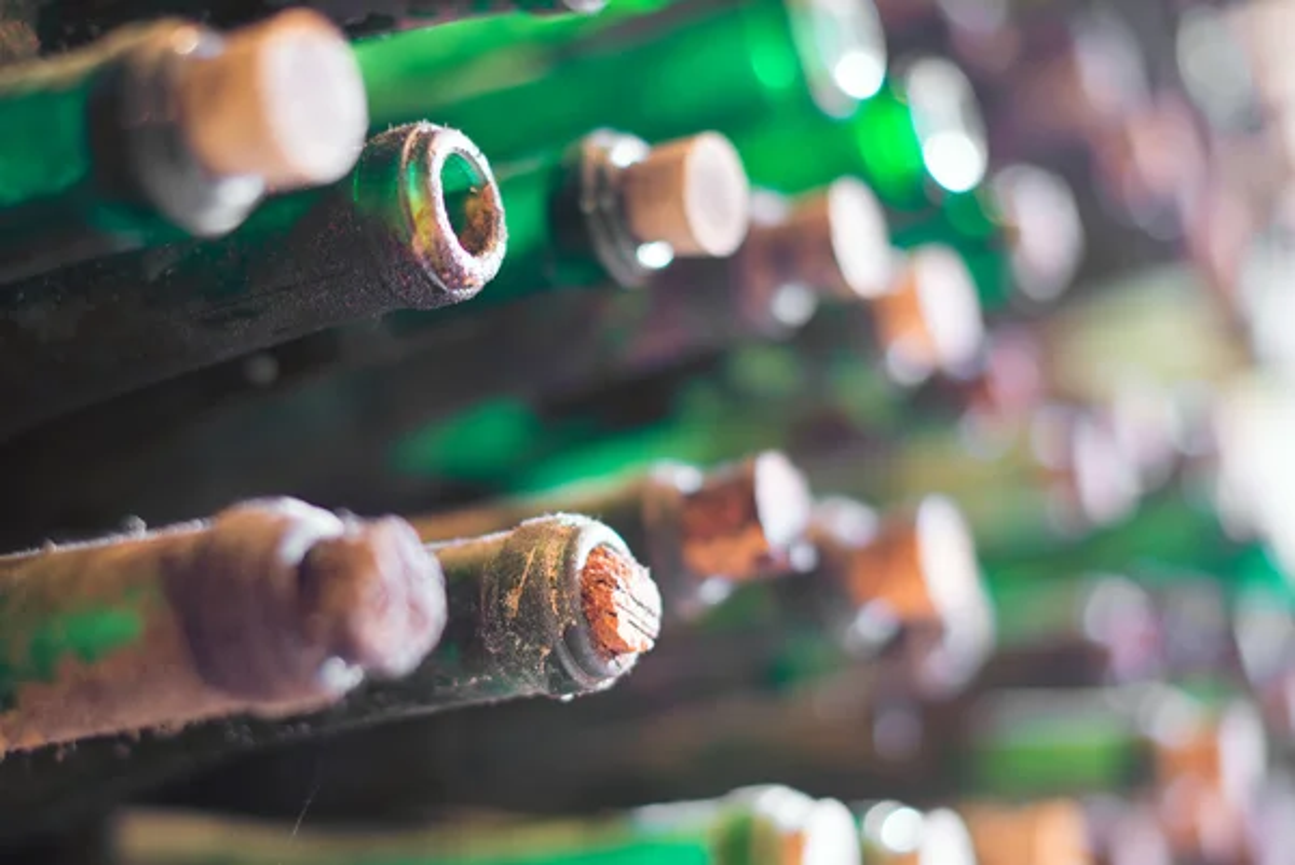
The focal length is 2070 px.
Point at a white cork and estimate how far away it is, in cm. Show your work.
Pixel: (277, 102)
Edge pixels: (182, 119), (363, 89)
Size in the image = sqrt((363 - 182)**2 + (119 - 89)**2) = 183 px
Actual size ~ 2.1 cm
Distance from the camera = focal length * actual size / size in the image = 2070 * 2.1 / 183 = 23.8 cm
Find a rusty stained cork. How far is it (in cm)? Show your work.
Pixel: (745, 518)
Edge pixels: (685, 564), (801, 475)
Size in the image = sqrt((801 - 685)**2 + (564 - 475)**2) = 146 px
Actual size ~ 2.3 cm
Distance from the camera = focal length * actual size / size in the image = 2070 * 2.3 / 146 = 32.6 cm
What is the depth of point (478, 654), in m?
0.27
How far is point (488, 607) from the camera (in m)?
0.27
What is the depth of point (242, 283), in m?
0.27
